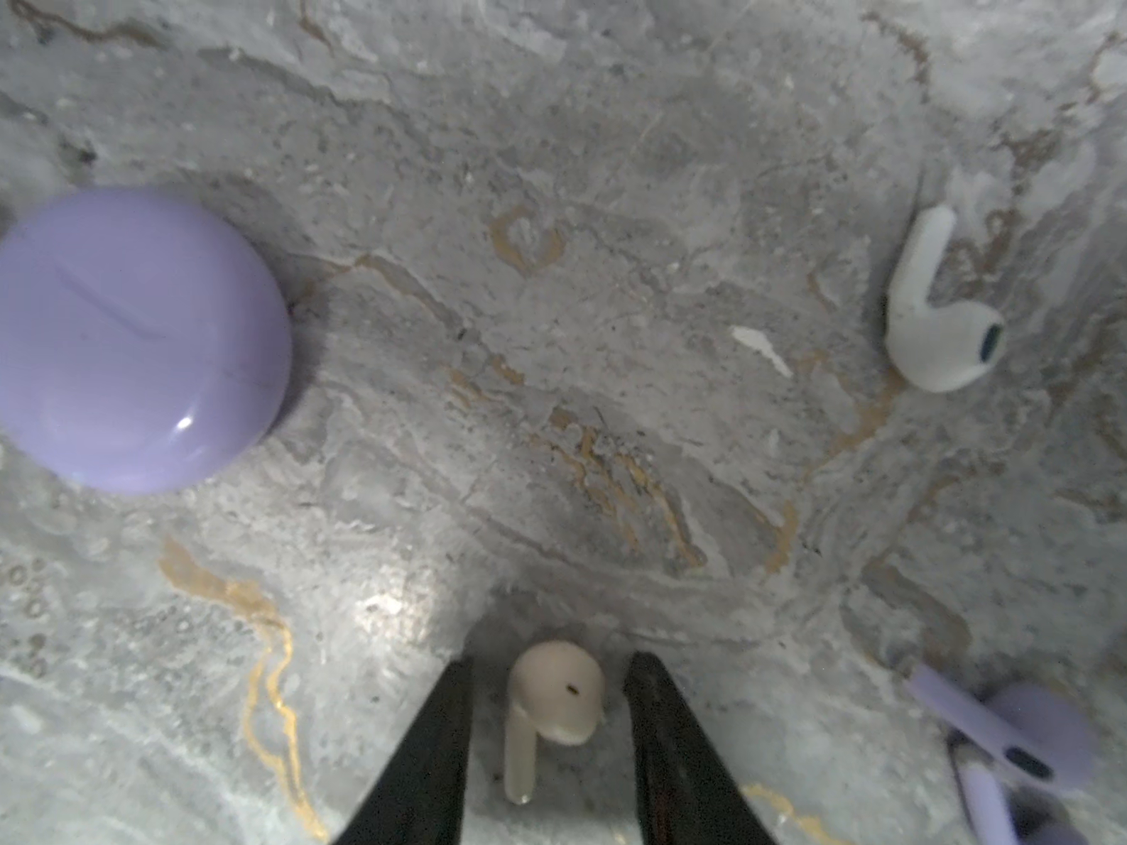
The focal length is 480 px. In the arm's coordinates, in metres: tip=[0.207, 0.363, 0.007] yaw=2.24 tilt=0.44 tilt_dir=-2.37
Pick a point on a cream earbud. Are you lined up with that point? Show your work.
Cream earbud: at (553, 701)
Going straight down, the gripper lands at: (547, 685)
Gap right in the picture ≈ 0.001 m
Gap up in the picture ≈ 0.000 m
Picture right, in the arm's axes = (cos(yaw), sin(yaw)) = (cos(2.24), sin(2.24)) = (-0.620, 0.784)
Picture up, in the arm's axes = (-sin(yaw), cos(yaw)) = (-0.784, -0.620)
Move = gap right × picture right + gap up × picture up = 0.001 × (-0.620, 0.784) + 0.000 × (-0.784, -0.620) = (-0.001, 0.001) m
Target = tip + move = (0.207, 0.363) + (-0.001, 0.001) = (0.206, 0.364) m
Distance to move = √((-0.001)² + 0.001²) = 0.001 m
Lined up (within 0.02 m)? 0.001 < 0.02, so yes
